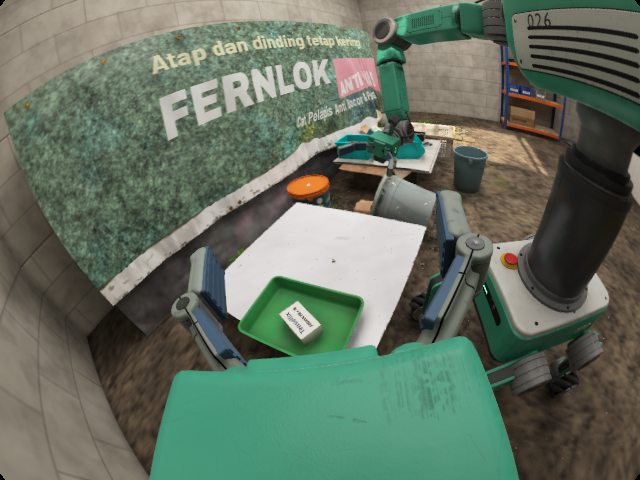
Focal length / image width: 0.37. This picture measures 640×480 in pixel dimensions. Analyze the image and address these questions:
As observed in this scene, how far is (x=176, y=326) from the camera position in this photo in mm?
902

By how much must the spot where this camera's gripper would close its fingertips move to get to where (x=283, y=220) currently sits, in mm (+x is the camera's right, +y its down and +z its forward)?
(-158, -82, 894)

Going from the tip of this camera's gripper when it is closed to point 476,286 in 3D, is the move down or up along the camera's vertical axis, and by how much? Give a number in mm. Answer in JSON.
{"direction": "down", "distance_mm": 19}

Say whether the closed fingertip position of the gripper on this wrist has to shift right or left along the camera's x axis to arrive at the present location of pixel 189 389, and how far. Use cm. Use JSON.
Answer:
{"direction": "left", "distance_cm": 3.1}

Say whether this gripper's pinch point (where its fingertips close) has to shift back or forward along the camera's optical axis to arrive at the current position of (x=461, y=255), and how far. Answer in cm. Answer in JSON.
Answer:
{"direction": "back", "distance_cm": 5.2}

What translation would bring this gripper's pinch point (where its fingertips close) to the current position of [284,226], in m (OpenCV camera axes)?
(-0.148, -0.054, 0.857)

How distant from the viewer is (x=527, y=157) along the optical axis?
1586mm

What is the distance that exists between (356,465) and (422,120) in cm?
346.8

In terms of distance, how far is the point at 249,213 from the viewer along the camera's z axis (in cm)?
122.0

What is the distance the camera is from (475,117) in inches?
108.66

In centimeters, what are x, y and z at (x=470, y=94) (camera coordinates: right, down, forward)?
(222.9, -215.5, 258.0)

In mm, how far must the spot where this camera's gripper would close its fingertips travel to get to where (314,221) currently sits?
847

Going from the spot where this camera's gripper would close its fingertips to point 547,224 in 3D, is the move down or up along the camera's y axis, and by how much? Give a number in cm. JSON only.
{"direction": "up", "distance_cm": 2.4}

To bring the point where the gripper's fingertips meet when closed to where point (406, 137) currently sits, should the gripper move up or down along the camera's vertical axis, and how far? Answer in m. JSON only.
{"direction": "up", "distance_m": 0.281}

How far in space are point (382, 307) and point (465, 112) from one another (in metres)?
3.683

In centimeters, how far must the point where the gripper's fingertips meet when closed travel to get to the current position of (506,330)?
41.1

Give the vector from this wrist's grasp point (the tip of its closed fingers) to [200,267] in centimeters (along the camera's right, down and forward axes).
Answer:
(-6.1, 1.6, -1.7)

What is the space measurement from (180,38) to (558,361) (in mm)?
1811

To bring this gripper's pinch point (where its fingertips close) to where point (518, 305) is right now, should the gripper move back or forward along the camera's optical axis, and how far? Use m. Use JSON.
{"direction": "forward", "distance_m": 0.184}

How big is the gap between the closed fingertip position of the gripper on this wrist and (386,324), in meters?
0.516
